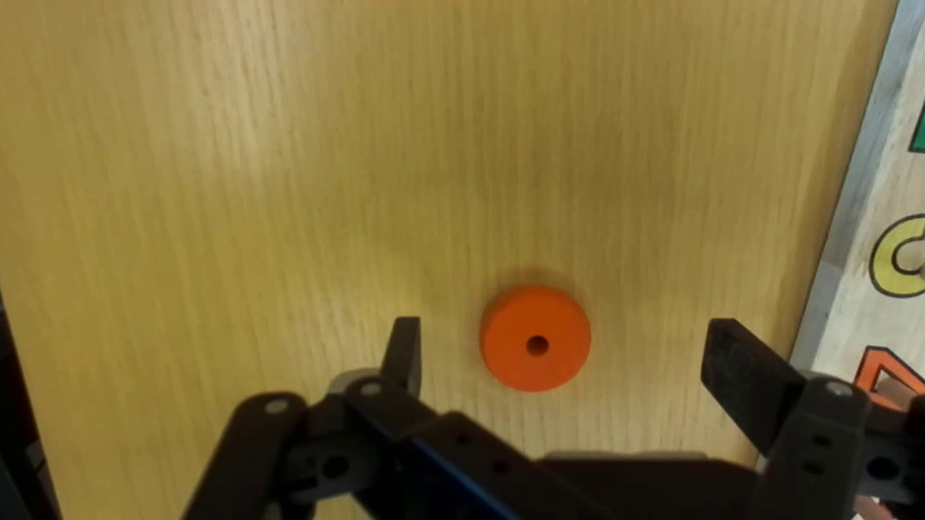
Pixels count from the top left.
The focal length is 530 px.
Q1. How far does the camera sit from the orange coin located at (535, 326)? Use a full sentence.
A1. Seen from the camera, the orange coin located at (535, 326) lies at a depth of 17.3cm.

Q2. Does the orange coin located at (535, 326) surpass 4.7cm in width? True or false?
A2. false

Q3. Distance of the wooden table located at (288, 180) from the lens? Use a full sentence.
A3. The photo places the wooden table located at (288, 180) at a depth of 16.9cm.

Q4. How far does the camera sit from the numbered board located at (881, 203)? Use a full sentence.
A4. From the lens, the numbered board located at (881, 203) is about 16.1cm away.

